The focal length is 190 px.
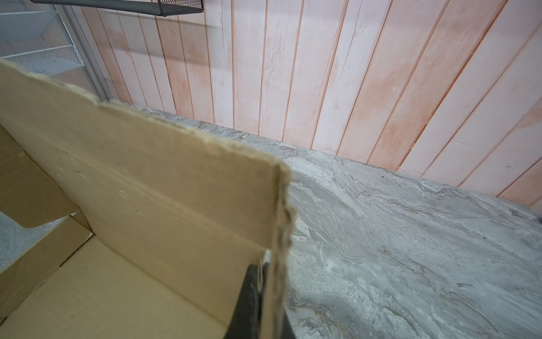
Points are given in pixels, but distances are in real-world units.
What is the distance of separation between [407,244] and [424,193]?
5.58 inches

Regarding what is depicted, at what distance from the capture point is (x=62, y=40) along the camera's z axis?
0.519 m

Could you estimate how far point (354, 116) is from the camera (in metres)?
0.415

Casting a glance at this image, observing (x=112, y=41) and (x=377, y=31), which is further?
(x=112, y=41)

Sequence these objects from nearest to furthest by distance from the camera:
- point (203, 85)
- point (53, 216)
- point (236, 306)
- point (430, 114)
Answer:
1. point (236, 306)
2. point (53, 216)
3. point (430, 114)
4. point (203, 85)

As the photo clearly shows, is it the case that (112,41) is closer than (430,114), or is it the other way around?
(430,114)

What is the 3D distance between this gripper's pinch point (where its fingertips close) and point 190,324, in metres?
0.186

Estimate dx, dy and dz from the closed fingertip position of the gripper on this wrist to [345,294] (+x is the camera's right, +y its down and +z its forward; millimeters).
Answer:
(122, 116, 167)

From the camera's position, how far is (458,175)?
401 mm

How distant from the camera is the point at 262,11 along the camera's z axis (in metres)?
0.371

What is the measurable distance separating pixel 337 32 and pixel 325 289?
0.403 m

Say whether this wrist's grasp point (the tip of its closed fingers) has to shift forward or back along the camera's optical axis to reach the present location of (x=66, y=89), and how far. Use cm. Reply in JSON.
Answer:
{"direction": "back", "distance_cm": 2.7}

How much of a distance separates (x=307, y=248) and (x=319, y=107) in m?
0.285

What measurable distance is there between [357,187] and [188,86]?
0.493m

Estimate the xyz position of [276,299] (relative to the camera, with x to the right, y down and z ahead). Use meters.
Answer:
(0.006, 0.041, 0.063)

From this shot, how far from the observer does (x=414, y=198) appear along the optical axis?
1.262 feet

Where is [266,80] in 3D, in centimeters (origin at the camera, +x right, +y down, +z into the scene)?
(2.0, -18.6, 44.2)

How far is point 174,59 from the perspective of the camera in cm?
49.8

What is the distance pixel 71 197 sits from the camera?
19.8 centimetres

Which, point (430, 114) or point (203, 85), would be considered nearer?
point (430, 114)

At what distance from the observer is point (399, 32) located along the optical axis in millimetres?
317

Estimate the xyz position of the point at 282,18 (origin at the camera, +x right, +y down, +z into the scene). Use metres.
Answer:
(0.048, -0.266, 0.365)

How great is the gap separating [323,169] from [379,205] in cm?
12.6

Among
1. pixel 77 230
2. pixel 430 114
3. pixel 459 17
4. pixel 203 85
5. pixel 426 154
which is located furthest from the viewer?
pixel 203 85

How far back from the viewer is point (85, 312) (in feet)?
0.697

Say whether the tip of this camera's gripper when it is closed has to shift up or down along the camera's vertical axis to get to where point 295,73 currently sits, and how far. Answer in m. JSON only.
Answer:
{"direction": "up", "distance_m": 0.238}

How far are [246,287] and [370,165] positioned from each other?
46.5 centimetres
